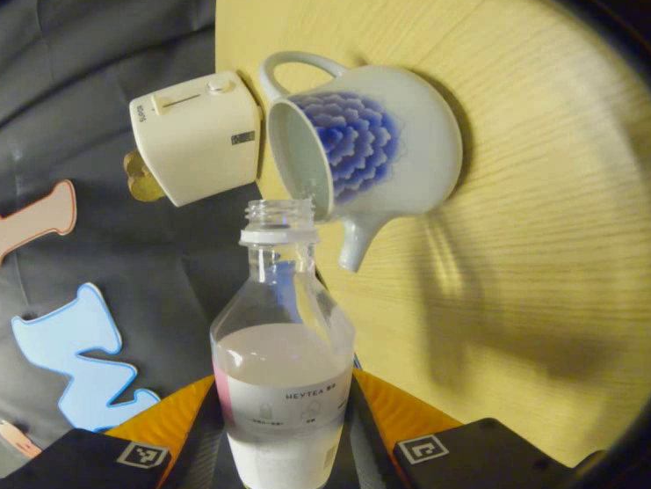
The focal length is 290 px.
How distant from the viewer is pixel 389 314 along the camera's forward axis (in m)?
0.282

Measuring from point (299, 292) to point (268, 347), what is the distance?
2.6 cm

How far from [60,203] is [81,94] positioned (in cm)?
33.4

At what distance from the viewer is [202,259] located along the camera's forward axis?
477mm

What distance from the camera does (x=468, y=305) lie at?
168 mm

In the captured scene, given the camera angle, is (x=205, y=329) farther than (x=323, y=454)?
Yes

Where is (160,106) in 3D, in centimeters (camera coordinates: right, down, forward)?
(-18.8, -19.4, 25.6)

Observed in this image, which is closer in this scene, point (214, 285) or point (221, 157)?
point (221, 157)

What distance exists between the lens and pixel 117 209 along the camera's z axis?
1.444 feet

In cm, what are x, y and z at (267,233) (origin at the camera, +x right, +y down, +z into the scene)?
(-2.1, -0.5, 10.0)

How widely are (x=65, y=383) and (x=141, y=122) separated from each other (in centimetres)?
60.5

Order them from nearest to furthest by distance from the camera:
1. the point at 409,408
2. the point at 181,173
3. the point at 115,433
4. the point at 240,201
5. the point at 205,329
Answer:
the point at 115,433 → the point at 409,408 → the point at 181,173 → the point at 205,329 → the point at 240,201

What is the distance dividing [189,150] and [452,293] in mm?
324

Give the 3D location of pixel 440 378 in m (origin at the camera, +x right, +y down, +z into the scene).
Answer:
(0.115, 0.138, 0.221)

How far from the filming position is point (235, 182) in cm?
46.0

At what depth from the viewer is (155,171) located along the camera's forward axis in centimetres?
29.8

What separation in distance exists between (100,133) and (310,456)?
29.52 inches

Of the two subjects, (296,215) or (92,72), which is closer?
(296,215)

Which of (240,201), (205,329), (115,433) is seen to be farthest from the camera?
(240,201)

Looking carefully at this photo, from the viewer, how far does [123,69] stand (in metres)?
0.423

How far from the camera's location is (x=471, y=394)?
0.598 feet

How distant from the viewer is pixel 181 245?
469 mm

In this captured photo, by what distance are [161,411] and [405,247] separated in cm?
20.1
